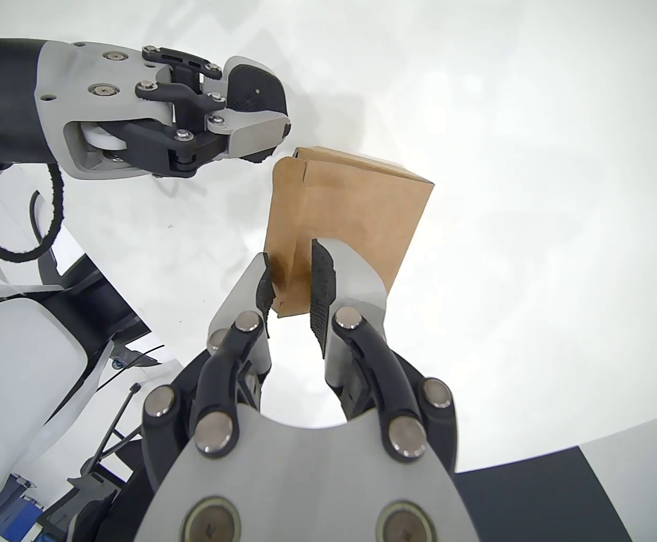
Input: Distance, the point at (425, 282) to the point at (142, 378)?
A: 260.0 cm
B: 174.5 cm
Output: B: 174.5 cm
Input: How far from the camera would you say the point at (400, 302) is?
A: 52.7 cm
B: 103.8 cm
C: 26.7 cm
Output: C: 26.7 cm
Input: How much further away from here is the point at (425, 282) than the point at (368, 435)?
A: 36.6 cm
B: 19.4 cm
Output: B: 19.4 cm
